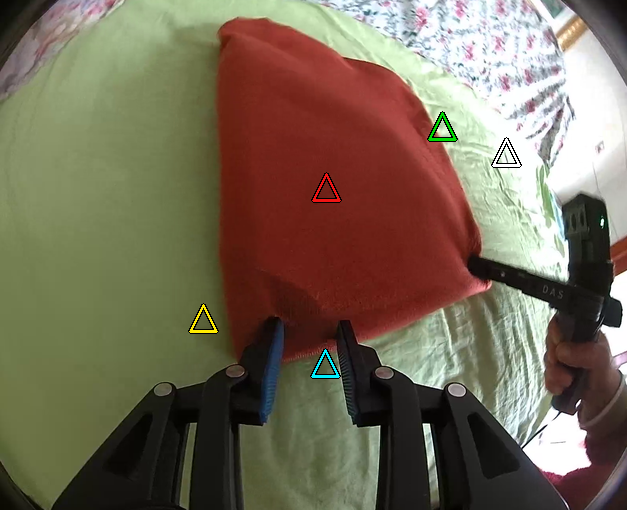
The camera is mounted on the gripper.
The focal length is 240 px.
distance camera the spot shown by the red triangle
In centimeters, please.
14.7 cm

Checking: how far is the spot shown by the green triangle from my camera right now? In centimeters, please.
32.7 cm

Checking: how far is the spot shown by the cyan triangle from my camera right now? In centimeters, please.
13.9 cm

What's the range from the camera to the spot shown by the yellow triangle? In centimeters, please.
12.1 cm

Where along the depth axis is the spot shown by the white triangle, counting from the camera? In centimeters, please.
39.9 cm

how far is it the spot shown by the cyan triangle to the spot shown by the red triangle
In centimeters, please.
10.8 cm

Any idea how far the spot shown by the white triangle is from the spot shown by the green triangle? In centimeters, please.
24.7 cm

